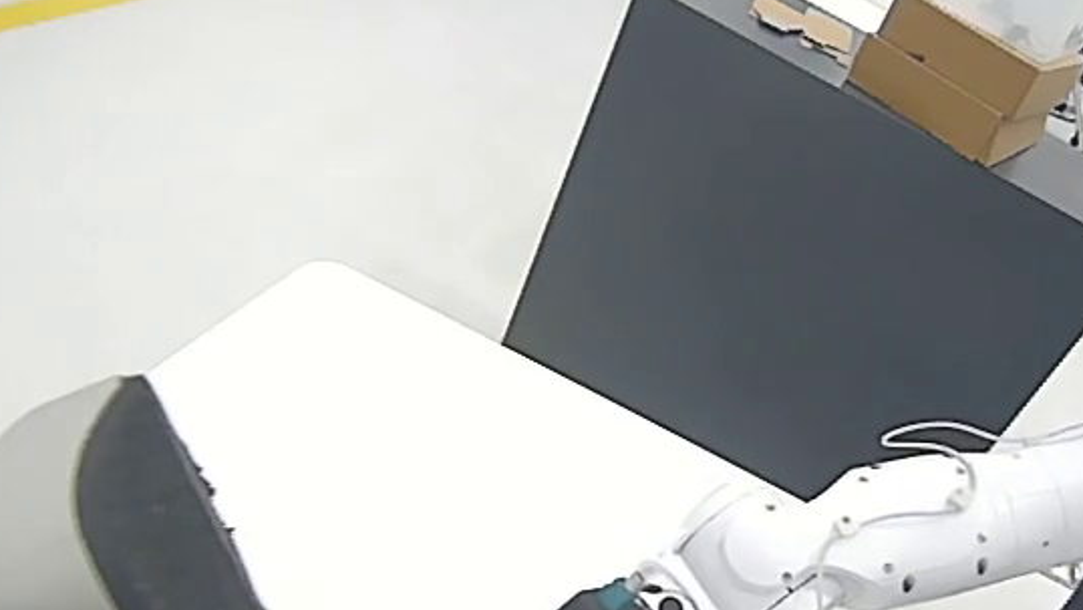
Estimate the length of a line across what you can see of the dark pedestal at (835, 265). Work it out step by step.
True size ≈ 70.4 cm
Opposite edges: (582, 133), (1044, 375)
Size in pixels = sqrt((1044 - 582)^2 + (375 - 133)^2) = 522 px
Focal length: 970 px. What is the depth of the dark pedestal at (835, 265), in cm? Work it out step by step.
Depth = focal length * true size / size in pixels = 970 * 70.4 / 522 = 130.8 cm
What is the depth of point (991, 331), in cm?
127.9
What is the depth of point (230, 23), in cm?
255.2
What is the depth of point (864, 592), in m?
0.548
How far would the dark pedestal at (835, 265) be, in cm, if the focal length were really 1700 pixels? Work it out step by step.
Depth = focal length * true size / size in pixels = 1700 * 70.4 / 522 = 229.3 cm
